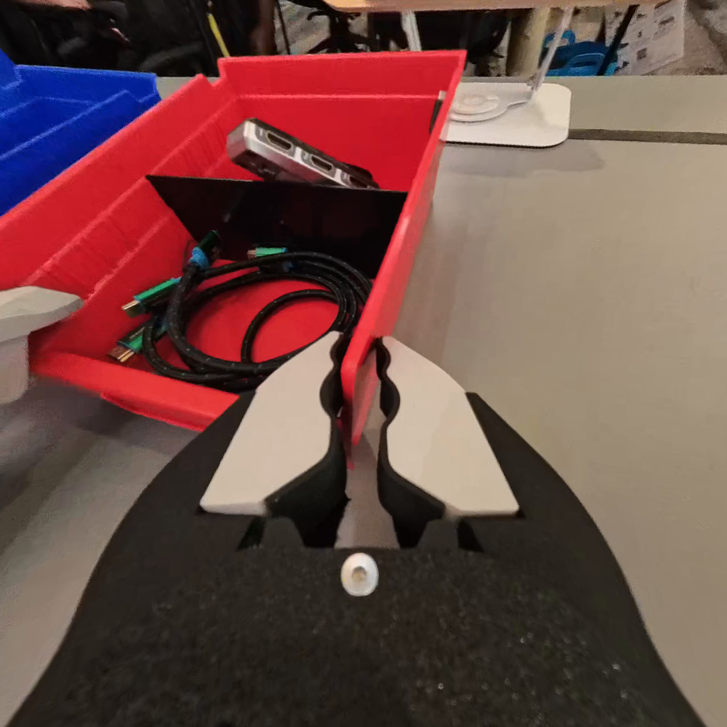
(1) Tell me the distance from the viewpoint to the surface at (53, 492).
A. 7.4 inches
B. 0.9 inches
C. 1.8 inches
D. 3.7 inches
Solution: A.
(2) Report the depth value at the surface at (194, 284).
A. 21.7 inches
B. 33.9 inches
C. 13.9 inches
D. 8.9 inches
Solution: D.
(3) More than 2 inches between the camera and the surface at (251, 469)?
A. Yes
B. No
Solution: A.
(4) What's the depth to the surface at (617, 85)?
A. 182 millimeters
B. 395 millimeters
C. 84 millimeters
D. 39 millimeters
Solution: B.
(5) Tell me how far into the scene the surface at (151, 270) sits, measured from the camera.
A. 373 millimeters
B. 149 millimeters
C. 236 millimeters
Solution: C.
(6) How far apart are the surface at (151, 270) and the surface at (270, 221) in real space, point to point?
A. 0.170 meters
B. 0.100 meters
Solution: B.
